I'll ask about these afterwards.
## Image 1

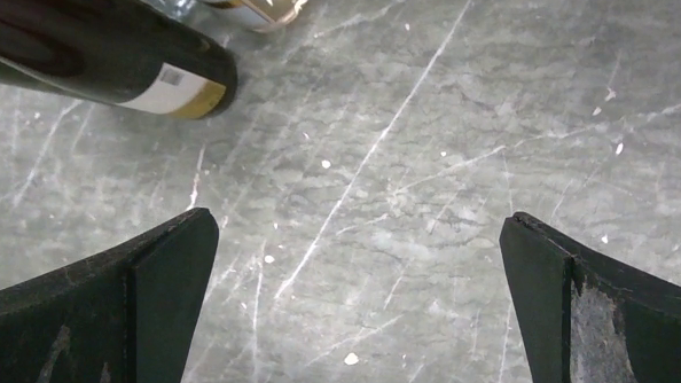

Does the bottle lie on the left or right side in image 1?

left

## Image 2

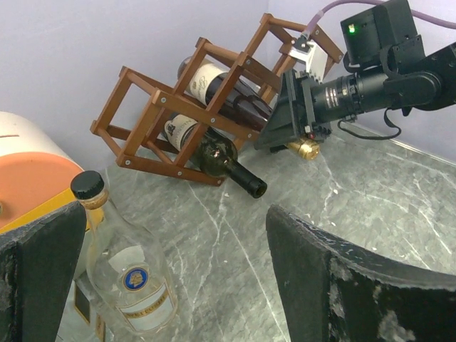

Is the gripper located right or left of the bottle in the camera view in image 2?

right

